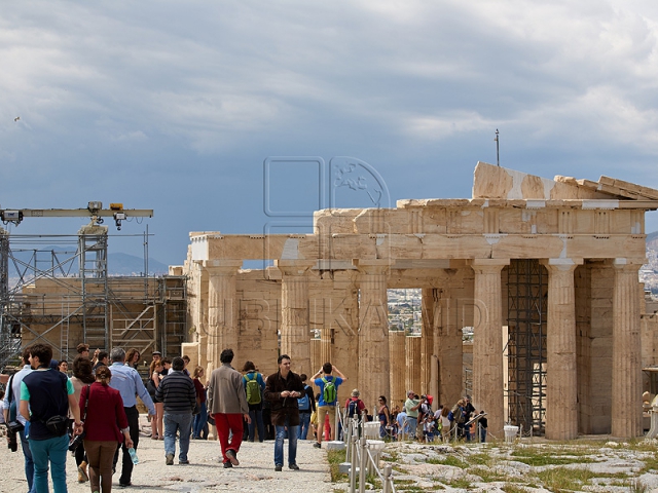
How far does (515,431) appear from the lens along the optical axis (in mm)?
21946

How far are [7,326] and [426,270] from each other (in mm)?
14018

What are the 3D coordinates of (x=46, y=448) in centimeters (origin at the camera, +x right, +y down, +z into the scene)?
(-288, 206, 1037)

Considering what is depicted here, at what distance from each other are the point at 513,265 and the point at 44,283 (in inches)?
625

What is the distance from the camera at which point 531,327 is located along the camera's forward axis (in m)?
30.1

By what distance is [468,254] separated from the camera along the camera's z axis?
1015 inches

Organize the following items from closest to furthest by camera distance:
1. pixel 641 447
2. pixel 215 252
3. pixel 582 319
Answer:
pixel 641 447 < pixel 215 252 < pixel 582 319

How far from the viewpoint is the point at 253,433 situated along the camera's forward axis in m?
18.7

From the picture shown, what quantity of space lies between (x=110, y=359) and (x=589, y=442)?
12716 mm

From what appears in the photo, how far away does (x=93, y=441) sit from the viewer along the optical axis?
37.0 ft

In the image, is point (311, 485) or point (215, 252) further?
point (215, 252)

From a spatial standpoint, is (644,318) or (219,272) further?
(644,318)

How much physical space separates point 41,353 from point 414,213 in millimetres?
16209

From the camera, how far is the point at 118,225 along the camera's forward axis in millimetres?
40015

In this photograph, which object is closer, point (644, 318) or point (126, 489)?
point (126, 489)

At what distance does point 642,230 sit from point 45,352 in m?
20.0

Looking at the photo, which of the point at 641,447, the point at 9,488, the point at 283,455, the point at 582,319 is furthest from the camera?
the point at 582,319

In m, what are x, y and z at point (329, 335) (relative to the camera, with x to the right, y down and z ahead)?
(0.02, 2.84, 32.47)

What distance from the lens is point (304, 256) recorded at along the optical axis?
24.9 meters

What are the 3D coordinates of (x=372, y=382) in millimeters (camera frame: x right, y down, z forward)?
(1090, 3398, 25393)

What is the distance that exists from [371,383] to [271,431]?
5546mm

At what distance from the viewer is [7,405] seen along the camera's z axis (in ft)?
36.5

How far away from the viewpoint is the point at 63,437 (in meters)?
10.4
